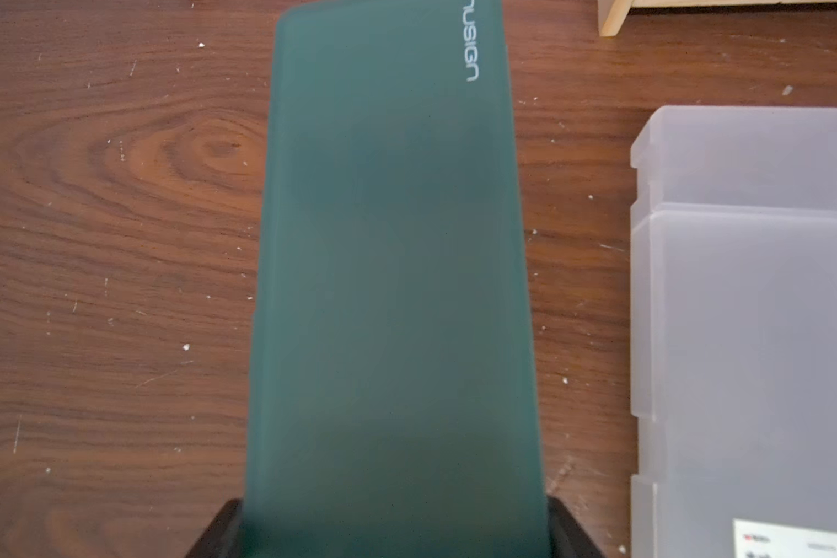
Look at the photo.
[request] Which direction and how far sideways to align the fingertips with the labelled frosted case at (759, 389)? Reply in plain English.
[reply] The left/right displacement of the labelled frosted case at (759, 389) relative to the tool tip is 4.8 in to the right.
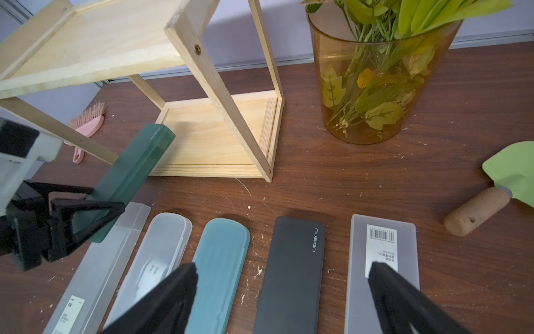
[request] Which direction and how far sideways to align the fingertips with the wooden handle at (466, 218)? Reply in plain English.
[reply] The left/right displacement of the wooden handle at (466, 218) relative to the tool tip is 8.3 in to the right.
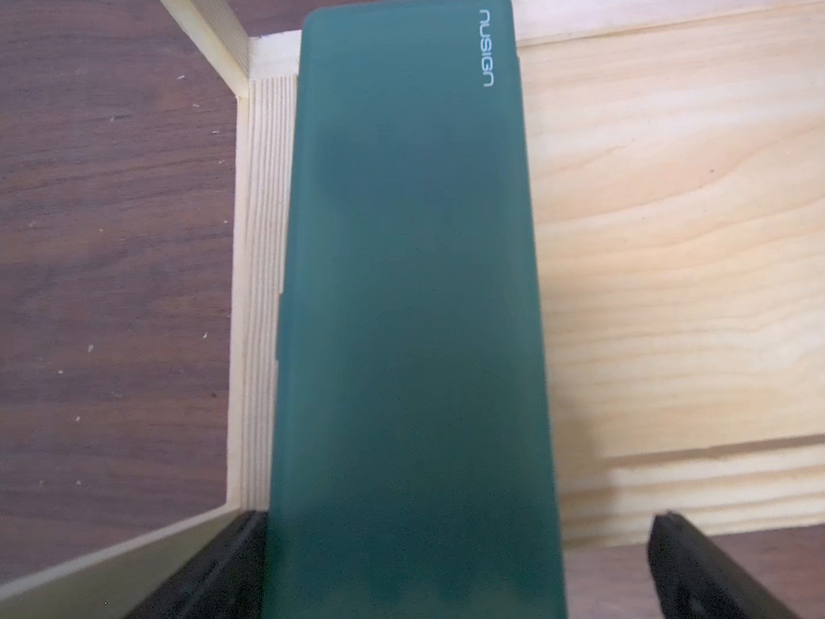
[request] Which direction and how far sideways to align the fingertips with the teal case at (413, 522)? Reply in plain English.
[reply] The left/right displacement of the teal case at (413, 522) relative to the tool tip is 0.4 in to the left.
